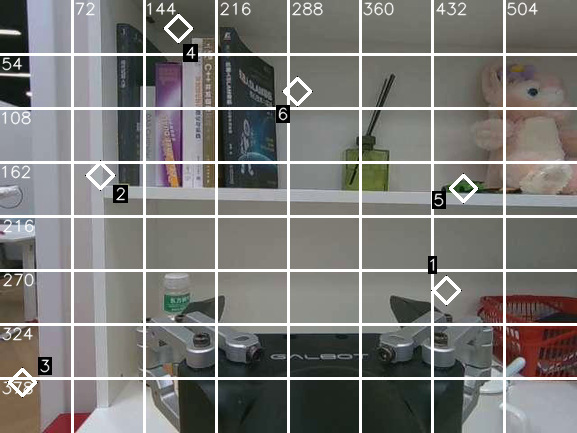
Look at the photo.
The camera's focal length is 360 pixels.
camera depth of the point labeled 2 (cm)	52
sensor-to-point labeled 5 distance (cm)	57
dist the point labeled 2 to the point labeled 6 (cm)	43
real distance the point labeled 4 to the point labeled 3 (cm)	222
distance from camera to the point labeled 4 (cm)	71
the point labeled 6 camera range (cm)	75
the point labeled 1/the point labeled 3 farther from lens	point labeled 3
